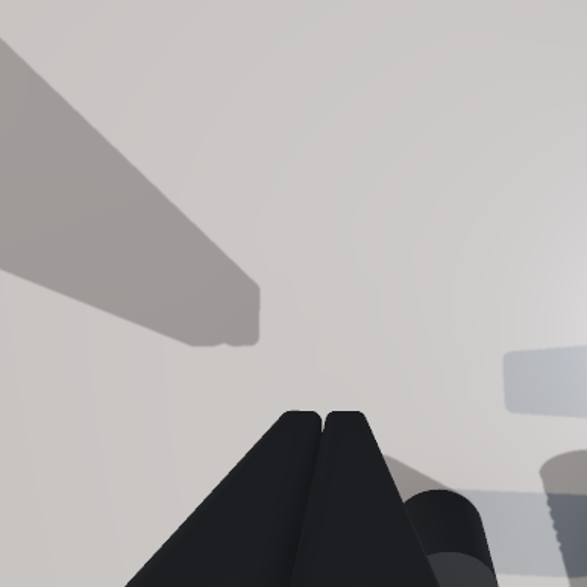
Q: Is point (423,113) less than 0.03 m away from the gripper tips or not? (yes/no)
A: no
Q: Needed: the hand-frame displacement taking the fingertips to the cap. (Unit: metres) Digits only. Positive means right and down and forward.
A: (+0.024, +0.027, +0.013)
Q: End effector frame, image vertical: up or down toward point (580,137)?
A: up
Q: Is the gripper going to be short of point (284,264) even after moving 0.06 m in the direction it points? (yes/no)
A: no
Q: For the next grasp on point (580,137), shift left or shift right?
A: right
Q: how far left-right is point (284,264) relative to the hand
(Unit: metres) Digits only. Positive means right.
A: -0.010
Q: Estimate the camera's range to point (580,137). (Unit: metres) Digits only.
A: 0.150
Q: In the tool frame, what's the up-or-down component of the offset to point (284,264) from the tool axis, in metres? Digits only. Use signs: + is down.
A: -0.027
